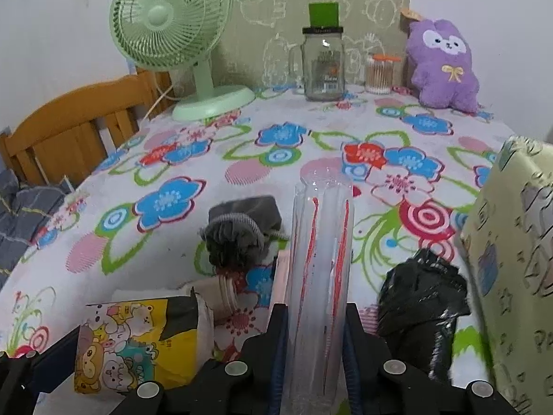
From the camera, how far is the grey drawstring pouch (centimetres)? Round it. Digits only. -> 18
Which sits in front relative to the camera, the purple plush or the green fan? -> green fan
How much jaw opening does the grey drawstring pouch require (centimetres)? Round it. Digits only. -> 6
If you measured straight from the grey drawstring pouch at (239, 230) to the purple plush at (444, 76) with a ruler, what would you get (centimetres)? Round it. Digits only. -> 47
